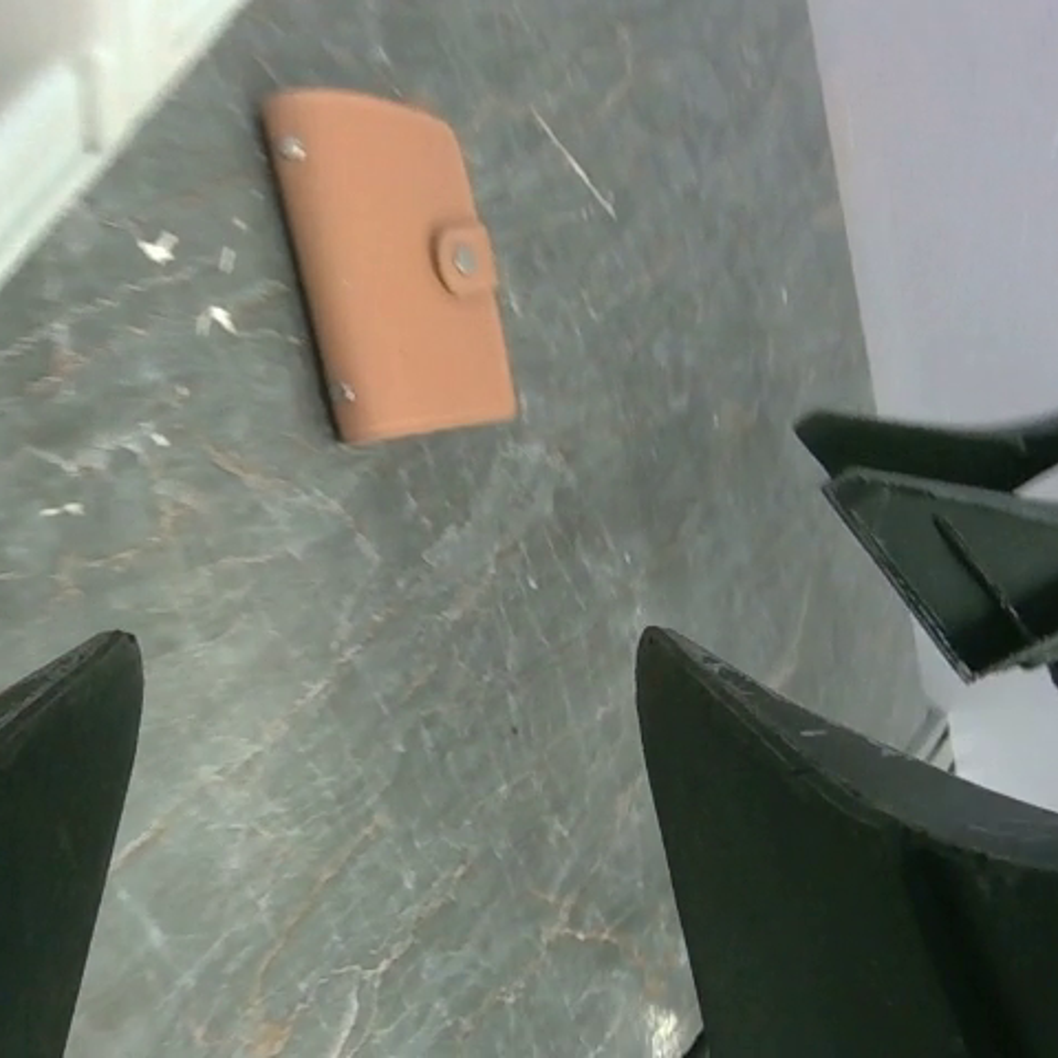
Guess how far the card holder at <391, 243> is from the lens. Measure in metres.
0.292 metres
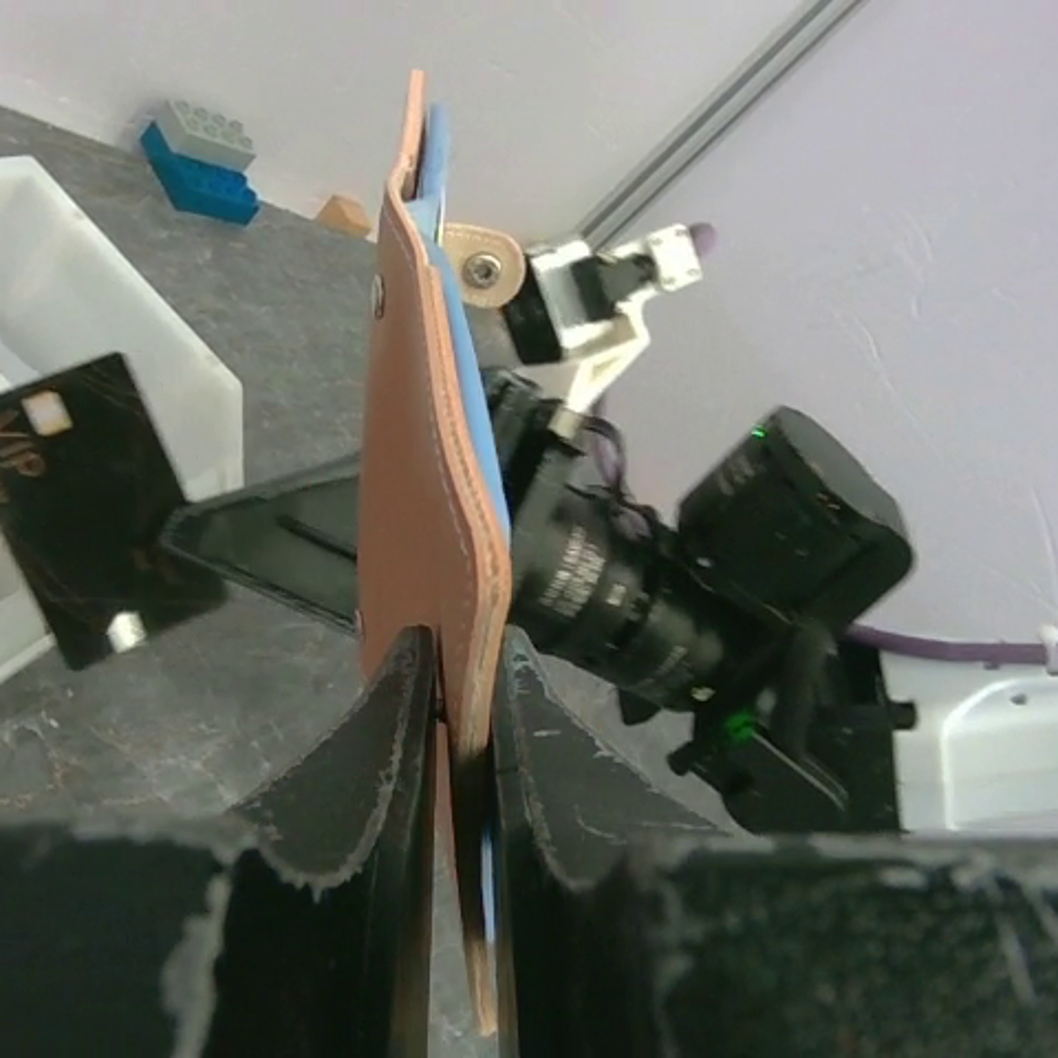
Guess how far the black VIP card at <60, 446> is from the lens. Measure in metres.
0.281 metres
